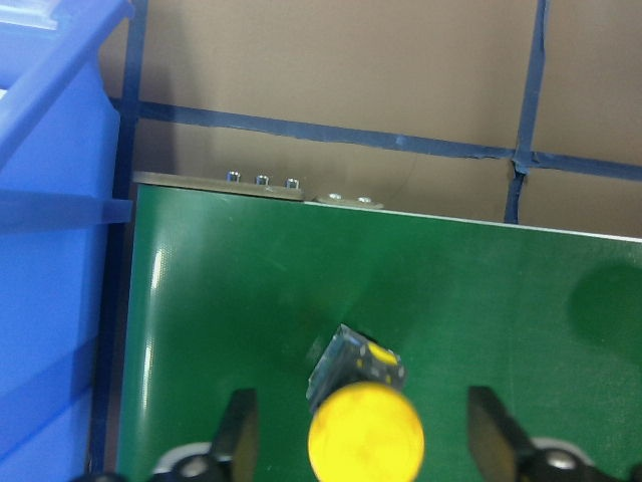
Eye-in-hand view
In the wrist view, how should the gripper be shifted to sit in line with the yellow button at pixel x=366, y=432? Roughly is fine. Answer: I'd say 3mm right and 12mm down.
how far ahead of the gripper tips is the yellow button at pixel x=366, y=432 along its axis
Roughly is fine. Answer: Around 6mm to go.
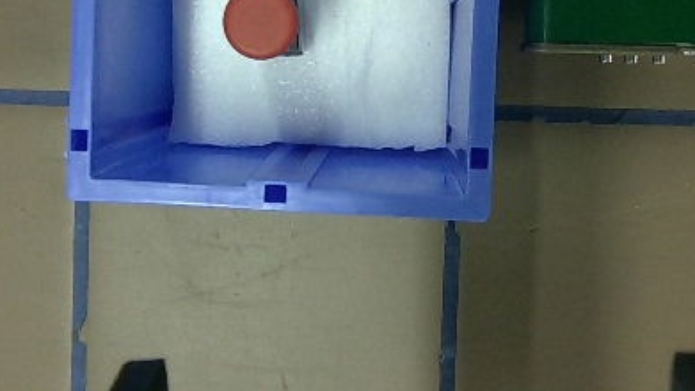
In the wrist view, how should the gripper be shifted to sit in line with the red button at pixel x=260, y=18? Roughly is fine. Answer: I'd say 60mm left and 61mm up.
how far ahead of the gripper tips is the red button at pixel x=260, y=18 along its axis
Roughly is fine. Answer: Around 264mm to go.
